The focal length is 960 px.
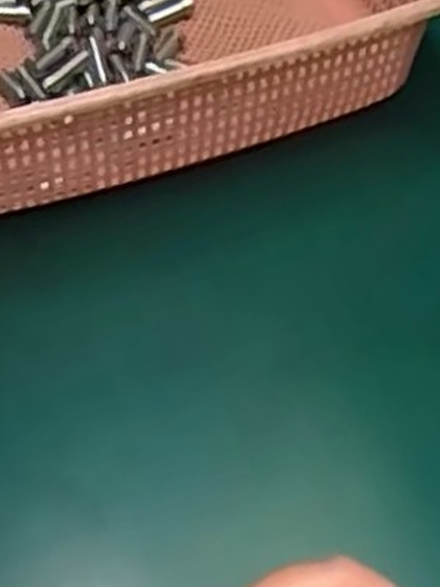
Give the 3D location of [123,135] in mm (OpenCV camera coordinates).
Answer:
(-40, -65, 390)

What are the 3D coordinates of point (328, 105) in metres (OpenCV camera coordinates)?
(0.050, -0.086, 0.434)

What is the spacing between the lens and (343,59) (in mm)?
409

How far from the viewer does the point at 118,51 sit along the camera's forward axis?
19.20 inches

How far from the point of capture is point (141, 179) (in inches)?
16.68

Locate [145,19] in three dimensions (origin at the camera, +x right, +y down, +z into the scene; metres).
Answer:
(-0.041, -0.149, 0.510)

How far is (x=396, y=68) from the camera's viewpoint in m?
0.435

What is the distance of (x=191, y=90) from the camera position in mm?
379

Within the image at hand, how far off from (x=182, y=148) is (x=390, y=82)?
0.349 ft

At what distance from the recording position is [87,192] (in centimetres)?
42.0

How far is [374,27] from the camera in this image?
395mm

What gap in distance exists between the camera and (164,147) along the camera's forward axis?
1.335ft

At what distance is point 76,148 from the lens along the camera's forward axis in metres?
0.387
